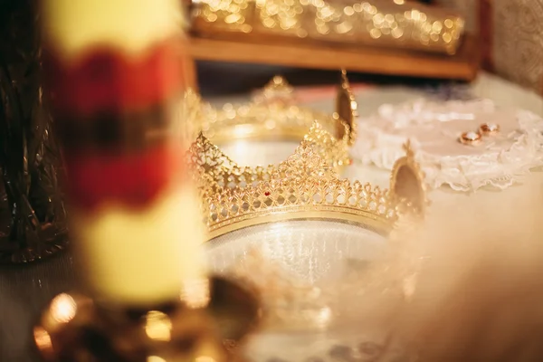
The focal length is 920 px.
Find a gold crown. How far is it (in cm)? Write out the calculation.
Position in the image: (300, 190)
Edge pixels: (200, 186), (424, 197)
Span in the image = sqrt((424 - 200)^2 + (197 - 186)^2) = 224 px
Actual span ≈ 16.1 cm
Depth = focal length * actual span / span in the image = 920 * 16.1 / 224 = 66.1 cm
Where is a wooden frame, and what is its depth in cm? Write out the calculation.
Position in the image: (342, 56)
Edge pixels: (190, 45), (478, 64)
Span in the image = sqrt((478 - 190)^2 + (64 - 45)^2) = 289 px
Actual span ≈ 30.7 cm
Depth = focal length * actual span / span in the image = 920 * 30.7 / 289 = 97.7 cm
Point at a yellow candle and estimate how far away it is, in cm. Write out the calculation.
Position in the image: (141, 249)
Edge pixels: (82, 266), (203, 231)
Span in the image = sqrt((203 - 82)^2 + (266 - 231)^2) = 126 px
Actual span ≈ 6.5 cm
Depth = focal length * actual span / span in the image = 920 * 6.5 / 126 = 47.5 cm
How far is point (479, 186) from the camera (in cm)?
70.2
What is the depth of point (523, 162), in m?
0.717
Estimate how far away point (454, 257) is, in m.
0.585
